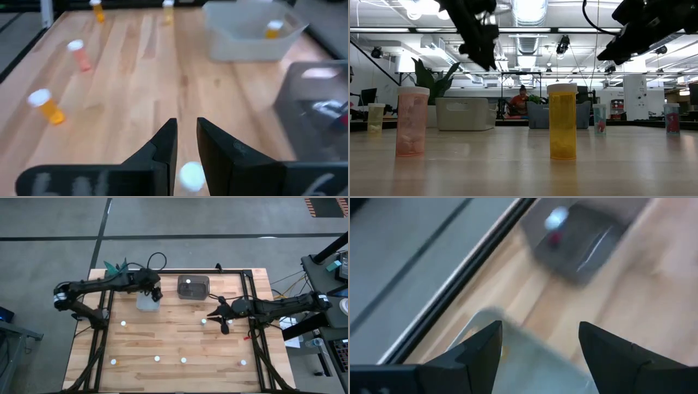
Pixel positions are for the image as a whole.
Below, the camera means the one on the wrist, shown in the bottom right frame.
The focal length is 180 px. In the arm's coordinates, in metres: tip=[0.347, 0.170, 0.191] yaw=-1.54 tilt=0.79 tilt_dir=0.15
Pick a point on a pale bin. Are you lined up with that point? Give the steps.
Pale bin: pixel (529, 366)
Where the gripper would land, going straight down: (547, 358)
Gap right in the picture ≈ -0.028 m
Gap up in the picture ≈ -0.011 m
Picture right, in the arm's axes = (cos(yaw), sin(yaw)) = (cos(-1.54), sin(-1.54)) = (0.031, -1.000)
Picture up, in the arm's axes = (-sin(yaw), cos(yaw)) = (1.000, 0.031)
Move = gap right × picture right + gap up × picture up = -0.028 × (0.031, -1.000) + (-0.011) × (1.000, 0.031) = (-0.012, 0.028) m
New position = tip + move = (0.347, 0.170) + (-0.012, 0.028) = (0.335, 0.198) m
Distance to move = √((-0.012)² + 0.028²) = 0.030 m
Lined up (within 0.02 m)? 0.030 ≥ 0.02, so no
